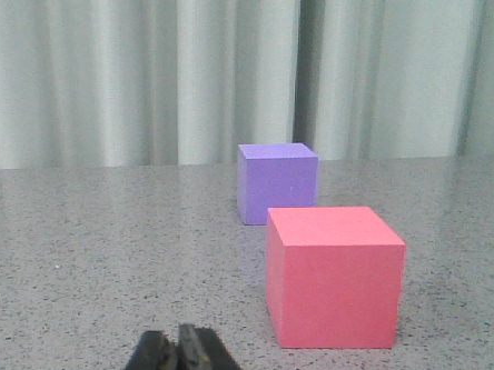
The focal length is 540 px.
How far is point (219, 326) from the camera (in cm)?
32.1
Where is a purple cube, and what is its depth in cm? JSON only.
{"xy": [277, 172], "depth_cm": 46.4}
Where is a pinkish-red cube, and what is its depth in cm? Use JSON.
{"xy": [334, 258], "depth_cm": 27.7}
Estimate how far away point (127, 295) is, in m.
0.360
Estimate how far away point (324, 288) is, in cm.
28.3
